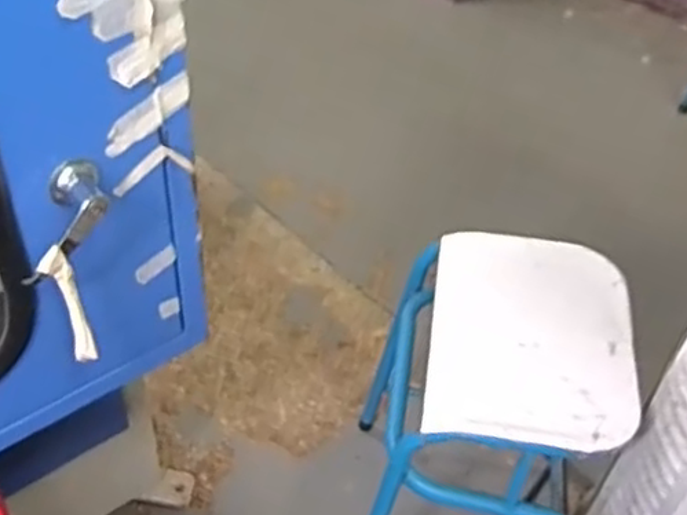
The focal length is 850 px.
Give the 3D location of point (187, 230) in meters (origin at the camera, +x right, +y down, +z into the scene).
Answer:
(-0.138, -0.024, 0.743)

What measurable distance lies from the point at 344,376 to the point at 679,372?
0.747 m

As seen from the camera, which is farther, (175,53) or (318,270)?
(318,270)

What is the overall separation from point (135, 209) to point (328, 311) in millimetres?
1045

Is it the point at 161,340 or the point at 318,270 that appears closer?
the point at 161,340

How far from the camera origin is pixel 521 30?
2.730m

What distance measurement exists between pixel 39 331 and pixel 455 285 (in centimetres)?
54.1

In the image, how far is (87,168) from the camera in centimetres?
62.8

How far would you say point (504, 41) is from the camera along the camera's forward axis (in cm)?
268.9

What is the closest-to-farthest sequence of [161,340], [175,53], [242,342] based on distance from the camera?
[175,53]
[161,340]
[242,342]

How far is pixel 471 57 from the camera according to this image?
262.9 cm

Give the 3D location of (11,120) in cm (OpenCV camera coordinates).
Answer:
(-23.7, -9.9, 59.1)

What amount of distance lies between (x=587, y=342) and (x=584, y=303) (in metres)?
0.061

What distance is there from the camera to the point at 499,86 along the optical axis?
2.552m

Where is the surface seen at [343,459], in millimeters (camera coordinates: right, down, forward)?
(-1, 351, 1469)

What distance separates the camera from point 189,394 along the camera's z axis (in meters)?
1.549

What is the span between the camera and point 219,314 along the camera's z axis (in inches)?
67.71

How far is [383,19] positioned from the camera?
2.768 m

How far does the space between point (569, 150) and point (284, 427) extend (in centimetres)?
117.7

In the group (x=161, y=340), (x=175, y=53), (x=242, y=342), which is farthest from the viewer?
(x=242, y=342)

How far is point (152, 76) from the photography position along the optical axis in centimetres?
62.1

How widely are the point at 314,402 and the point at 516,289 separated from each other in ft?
1.943
